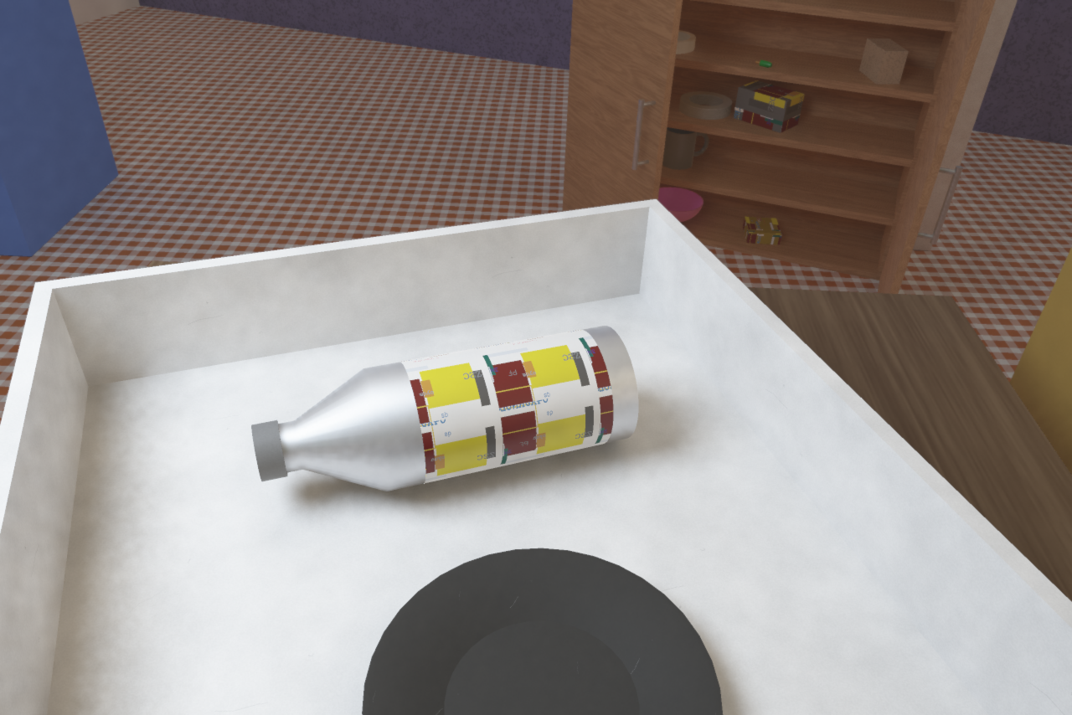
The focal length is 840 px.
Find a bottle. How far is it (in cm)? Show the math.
Location: (461, 413)
Endpoints: (256, 453), (635, 377)
Apparent size = √((635 - 256)² + (453 - 377)²) = 387 px
True size ≈ 20.1 cm
Distance from the camera = focal length × true size / apparent size = 840 × 20.1 / 387 = 43.6 cm
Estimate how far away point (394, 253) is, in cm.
54.4
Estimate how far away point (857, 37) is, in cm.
176.8
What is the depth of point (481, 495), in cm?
46.0
